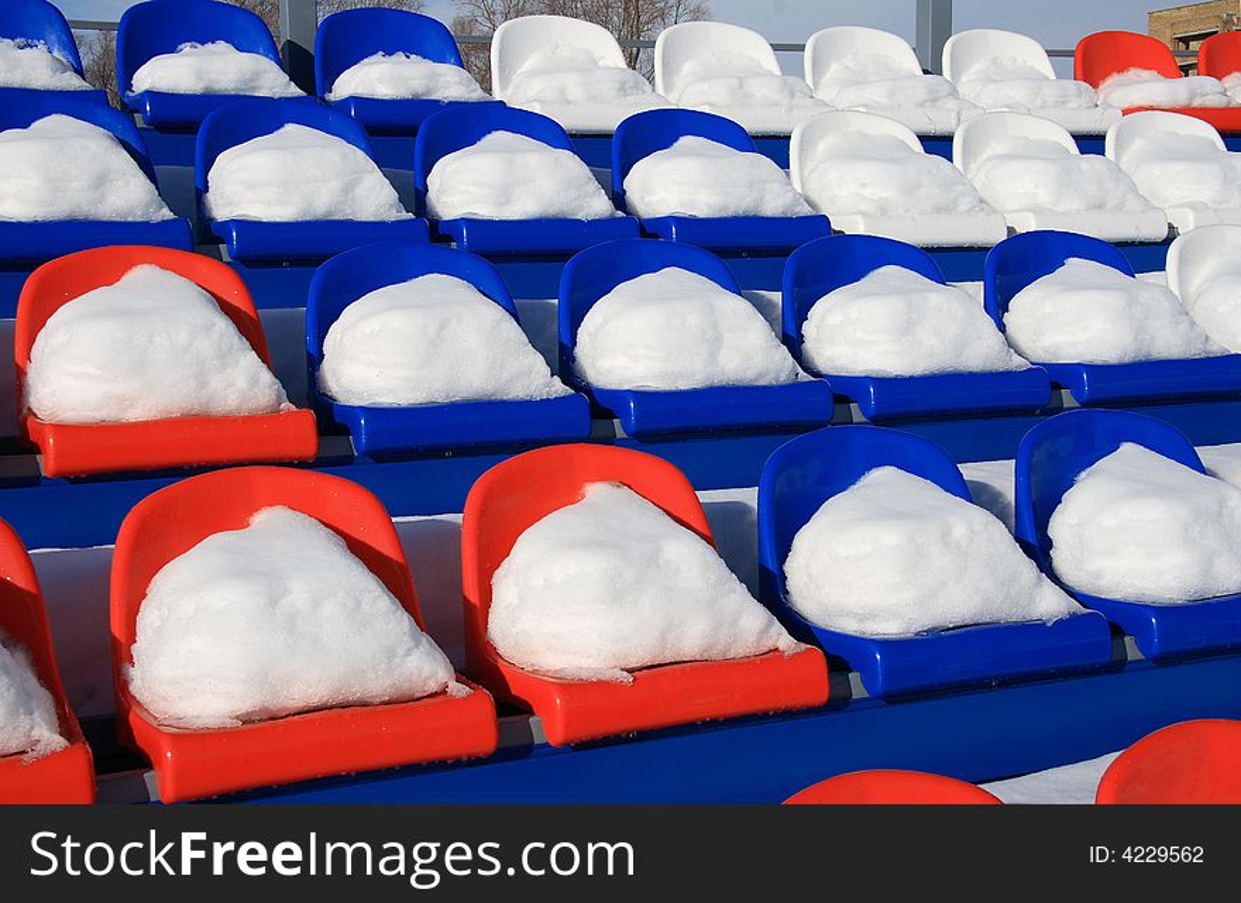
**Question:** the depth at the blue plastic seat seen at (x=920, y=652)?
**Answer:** 289.2 centimeters

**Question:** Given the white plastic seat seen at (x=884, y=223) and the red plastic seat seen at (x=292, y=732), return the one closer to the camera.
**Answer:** The red plastic seat

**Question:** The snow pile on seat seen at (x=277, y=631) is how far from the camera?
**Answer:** 257.0 centimeters

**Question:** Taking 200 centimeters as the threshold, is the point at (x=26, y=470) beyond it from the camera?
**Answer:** Yes

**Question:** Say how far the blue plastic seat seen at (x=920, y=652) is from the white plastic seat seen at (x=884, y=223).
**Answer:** 159.3 centimeters

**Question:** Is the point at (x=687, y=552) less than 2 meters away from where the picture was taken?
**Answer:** No

